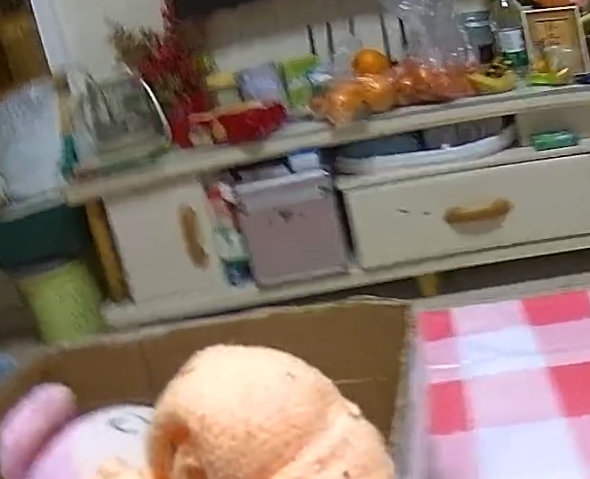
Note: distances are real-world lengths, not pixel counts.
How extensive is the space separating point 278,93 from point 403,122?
299mm

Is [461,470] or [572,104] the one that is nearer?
[461,470]

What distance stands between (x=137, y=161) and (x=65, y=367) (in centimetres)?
110.5

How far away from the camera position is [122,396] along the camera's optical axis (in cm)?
30.8

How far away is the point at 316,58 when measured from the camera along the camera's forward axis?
56.52 inches

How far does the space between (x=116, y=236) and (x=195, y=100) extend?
1.135 ft

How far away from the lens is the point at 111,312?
4.861ft

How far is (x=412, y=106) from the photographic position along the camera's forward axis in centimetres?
130.1

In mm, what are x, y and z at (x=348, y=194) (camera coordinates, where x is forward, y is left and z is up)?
(1300, -103, 89)

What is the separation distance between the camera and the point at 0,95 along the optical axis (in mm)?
1561

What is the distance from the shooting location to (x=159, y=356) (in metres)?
0.303

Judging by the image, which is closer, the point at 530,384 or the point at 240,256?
the point at 530,384

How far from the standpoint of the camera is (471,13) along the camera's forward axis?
142.4 cm

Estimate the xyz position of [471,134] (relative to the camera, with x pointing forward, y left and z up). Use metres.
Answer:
(1.336, -0.358, 0.224)

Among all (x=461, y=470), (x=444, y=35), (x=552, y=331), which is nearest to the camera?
(x=461, y=470)

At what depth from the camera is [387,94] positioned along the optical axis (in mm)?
1256

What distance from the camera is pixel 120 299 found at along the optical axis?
4.900ft

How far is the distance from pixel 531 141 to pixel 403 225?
1.038 feet

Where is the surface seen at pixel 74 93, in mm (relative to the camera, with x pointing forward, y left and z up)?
(1529, 526, 365)

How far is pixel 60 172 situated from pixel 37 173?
0.206 ft

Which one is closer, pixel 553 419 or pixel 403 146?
pixel 553 419

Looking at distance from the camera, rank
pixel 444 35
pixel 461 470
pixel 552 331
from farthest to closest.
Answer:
pixel 444 35 > pixel 552 331 > pixel 461 470

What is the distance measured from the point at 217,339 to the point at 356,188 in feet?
3.345
